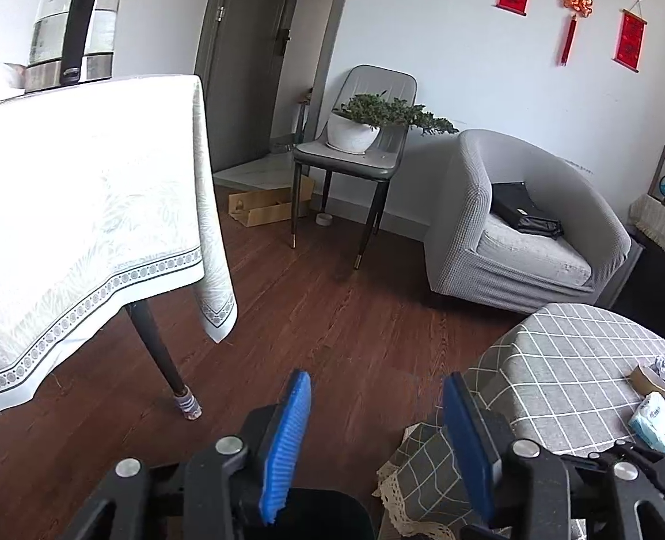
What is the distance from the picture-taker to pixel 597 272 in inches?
40.21

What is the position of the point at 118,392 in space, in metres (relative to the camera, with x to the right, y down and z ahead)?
(-0.566, 0.302, 0.756)

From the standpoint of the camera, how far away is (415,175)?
164.7 cm

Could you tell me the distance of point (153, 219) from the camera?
0.404m

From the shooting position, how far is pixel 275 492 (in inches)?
2.77

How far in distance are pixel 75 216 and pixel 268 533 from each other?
0.556m

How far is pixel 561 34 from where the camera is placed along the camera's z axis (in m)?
1.104

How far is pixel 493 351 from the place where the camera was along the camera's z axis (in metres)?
0.411

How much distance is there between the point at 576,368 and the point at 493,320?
102.6 cm

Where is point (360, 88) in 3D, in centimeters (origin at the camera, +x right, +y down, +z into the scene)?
(11.0, -84.7, 149.1)

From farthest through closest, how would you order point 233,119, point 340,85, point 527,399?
point 233,119, point 340,85, point 527,399

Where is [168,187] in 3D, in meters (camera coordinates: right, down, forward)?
(-0.210, -0.106, 0.409)

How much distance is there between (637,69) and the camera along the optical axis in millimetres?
999

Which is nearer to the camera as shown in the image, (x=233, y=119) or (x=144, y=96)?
(x=144, y=96)

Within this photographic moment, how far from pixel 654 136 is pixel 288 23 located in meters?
2.549

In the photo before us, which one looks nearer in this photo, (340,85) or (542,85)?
(542,85)

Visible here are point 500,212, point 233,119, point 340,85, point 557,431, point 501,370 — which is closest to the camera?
point 557,431

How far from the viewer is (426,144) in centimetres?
155.5

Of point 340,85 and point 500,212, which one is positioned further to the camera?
point 340,85

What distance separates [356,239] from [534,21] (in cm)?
140.3

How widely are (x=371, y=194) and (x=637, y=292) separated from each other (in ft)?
4.758

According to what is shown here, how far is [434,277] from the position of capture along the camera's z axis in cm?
119.4

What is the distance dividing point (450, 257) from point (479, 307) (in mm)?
362
